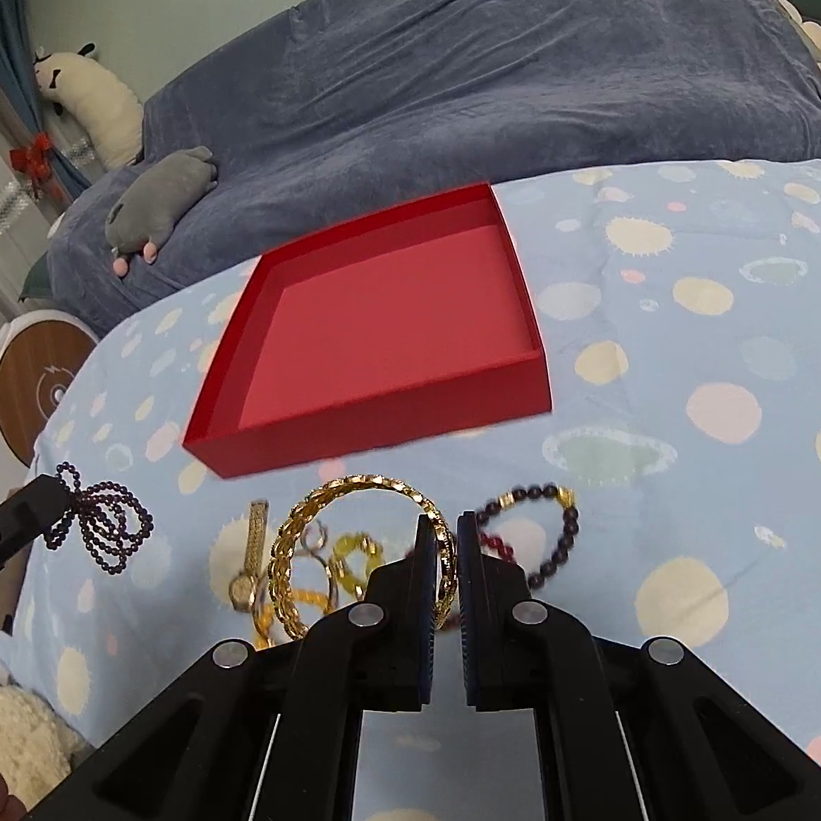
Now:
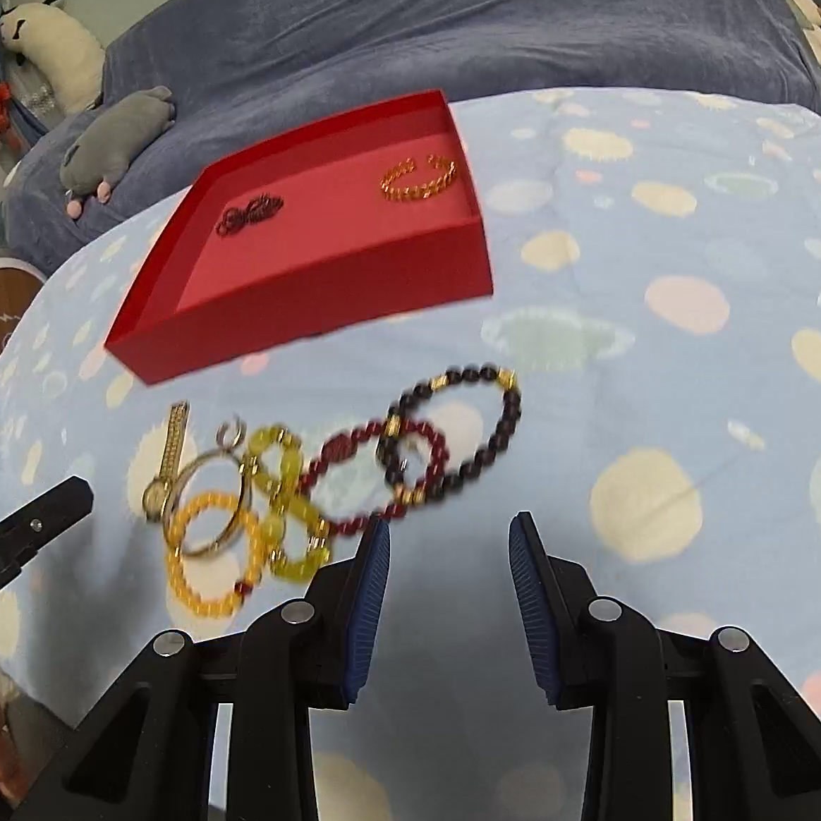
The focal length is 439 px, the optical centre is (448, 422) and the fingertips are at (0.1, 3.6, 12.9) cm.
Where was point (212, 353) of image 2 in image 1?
[288, 456]
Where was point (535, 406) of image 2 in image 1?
[590, 520]
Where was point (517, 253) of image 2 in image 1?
[571, 366]
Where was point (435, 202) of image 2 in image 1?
[495, 319]
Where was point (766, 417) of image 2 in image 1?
[789, 517]
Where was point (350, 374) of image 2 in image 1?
[425, 488]
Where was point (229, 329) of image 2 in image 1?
[304, 438]
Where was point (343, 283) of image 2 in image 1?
[417, 407]
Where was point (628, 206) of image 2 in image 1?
[670, 308]
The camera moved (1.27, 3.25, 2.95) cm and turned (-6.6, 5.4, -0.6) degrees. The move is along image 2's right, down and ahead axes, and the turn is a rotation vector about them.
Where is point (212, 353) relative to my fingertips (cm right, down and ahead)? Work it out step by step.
In image 1: (288, 456)
Lens distortion: too large to triangulate
Estimated depth ≈ 23.3 cm
Right of the camera ≈ -14.1 cm
Down from the camera ≈ -4.1 cm
From the fingertips = (right, down, depth) - fingertips = (-14.1, -4.1, 23.3) - (0.1, 3.6, 12.9) = (-14.2, -7.7, 10.4) cm
Between the fingers? no
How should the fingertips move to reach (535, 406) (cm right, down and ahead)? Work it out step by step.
In image 1: (590, 520)
Lens distortion: too large to triangulate
Estimated depth ≈ 18.8 cm
Right of the camera = (x - centre x) · depth / focal length = (535 - 448) · 18.8 / 439 = 3.7 cm
Down from the camera = (y - centre y) · depth / focal length = (406 - 422) · 18.8 / 439 = -0.7 cm
From the fingertips = (right, down, depth) - fingertips = (3.7, -0.7, 18.8) - (0.1, 3.6, 12.9) = (3.6, -4.3, 5.9) cm
Between the fingers? no
